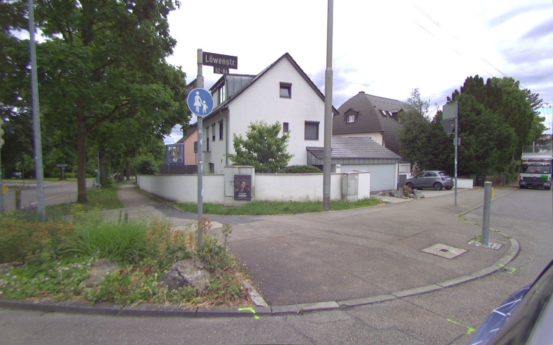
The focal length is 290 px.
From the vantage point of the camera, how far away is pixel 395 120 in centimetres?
3435

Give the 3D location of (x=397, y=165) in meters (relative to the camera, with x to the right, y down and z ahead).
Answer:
(10.23, -0.30, 23.53)

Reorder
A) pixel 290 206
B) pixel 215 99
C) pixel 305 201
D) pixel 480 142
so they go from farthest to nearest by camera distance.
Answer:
1. pixel 480 142
2. pixel 305 201
3. pixel 290 206
4. pixel 215 99

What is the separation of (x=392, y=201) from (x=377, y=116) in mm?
23344

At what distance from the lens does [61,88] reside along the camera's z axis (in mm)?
9136

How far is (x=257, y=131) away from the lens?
13.0m

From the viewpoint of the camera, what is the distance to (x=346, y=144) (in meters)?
22.8

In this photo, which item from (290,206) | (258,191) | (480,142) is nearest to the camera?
(290,206)

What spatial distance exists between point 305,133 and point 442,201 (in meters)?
10.00

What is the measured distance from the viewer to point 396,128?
98.7 feet

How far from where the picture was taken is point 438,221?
7.55 meters

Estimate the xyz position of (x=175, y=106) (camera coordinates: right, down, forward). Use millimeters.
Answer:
(-4765, -2948, 13989)

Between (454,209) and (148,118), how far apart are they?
38.1 feet

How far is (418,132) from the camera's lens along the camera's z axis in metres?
28.2

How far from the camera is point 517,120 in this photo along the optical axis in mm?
28522

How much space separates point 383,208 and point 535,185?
2826 cm

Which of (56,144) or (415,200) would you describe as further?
(56,144)

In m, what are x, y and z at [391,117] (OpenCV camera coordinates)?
(14.20, -5.98, 34.22)

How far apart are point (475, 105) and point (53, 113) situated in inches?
1272

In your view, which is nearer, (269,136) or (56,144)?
(269,136)

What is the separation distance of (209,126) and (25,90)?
48.8 ft

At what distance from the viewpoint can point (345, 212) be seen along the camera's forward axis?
346 inches

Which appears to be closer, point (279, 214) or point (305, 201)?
point (279, 214)
